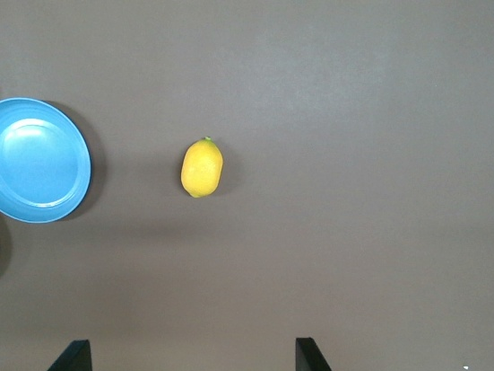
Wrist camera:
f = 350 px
Between the lemon located at <202, 166> and the blue plate located at <29, 156>, which one is actually smaller?
=> lemon
quick one: does the blue plate located at <29, 156> move right or left to get to the lemon located at <202, 166>?
=> right
